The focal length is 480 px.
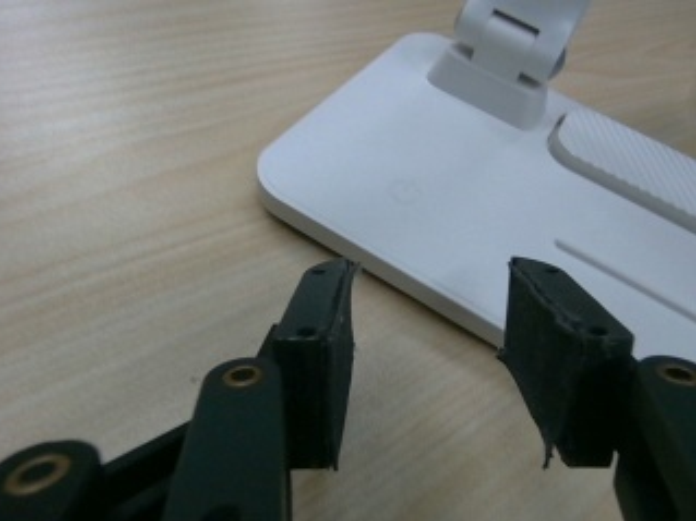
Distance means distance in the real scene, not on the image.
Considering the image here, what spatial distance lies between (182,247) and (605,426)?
4.54 inches

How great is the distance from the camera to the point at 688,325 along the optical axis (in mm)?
131

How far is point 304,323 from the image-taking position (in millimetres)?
75

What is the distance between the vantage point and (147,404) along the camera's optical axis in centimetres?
11.2

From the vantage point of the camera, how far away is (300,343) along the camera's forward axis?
70 mm

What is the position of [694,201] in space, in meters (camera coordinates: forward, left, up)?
(0.159, -0.125, 0.021)

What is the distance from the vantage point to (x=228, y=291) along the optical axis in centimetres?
13.3

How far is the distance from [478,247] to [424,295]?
0.023 metres

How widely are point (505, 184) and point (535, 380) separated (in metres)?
0.092

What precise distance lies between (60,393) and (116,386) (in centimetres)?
1.1

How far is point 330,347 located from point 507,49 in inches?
5.62

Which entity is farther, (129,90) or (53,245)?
(129,90)

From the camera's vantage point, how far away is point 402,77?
0.188m

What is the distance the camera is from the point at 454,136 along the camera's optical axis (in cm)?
17.0

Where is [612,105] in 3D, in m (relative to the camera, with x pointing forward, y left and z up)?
(0.233, -0.137, 0.080)

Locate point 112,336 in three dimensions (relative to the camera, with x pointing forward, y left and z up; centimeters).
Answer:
(12.1, 5.7, -1.9)

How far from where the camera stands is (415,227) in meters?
0.140

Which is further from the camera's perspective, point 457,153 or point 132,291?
point 457,153

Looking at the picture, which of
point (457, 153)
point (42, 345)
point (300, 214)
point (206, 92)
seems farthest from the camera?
point (206, 92)

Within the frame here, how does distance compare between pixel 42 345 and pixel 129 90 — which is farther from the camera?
pixel 129 90

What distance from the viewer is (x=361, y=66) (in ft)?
0.703

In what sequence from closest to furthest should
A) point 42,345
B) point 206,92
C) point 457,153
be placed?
point 42,345 < point 457,153 < point 206,92

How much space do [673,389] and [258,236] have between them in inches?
4.50
